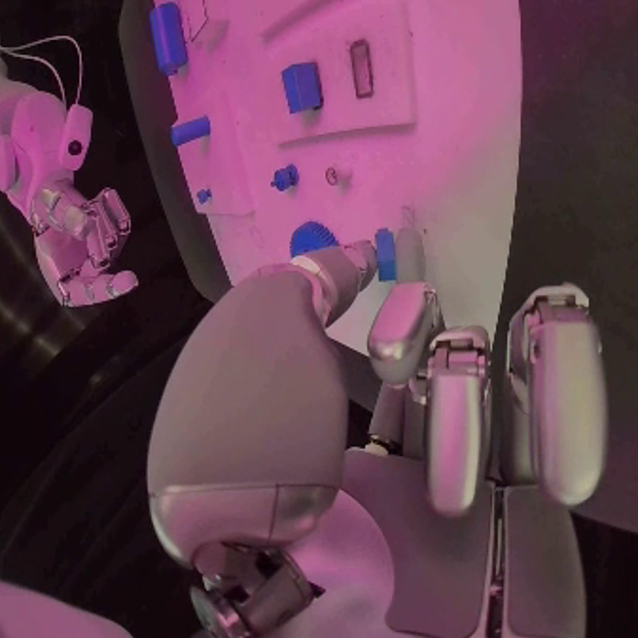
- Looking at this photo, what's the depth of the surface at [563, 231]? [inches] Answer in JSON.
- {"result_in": 3.0}
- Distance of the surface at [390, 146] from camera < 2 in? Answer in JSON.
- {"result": false}
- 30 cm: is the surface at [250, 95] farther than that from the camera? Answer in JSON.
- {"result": false}
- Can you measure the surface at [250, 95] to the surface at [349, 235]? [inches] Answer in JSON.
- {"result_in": 4.7}
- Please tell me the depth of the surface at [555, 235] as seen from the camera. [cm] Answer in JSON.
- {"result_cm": 7.9}
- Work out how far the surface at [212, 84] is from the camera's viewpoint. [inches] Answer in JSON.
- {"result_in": 7.6}
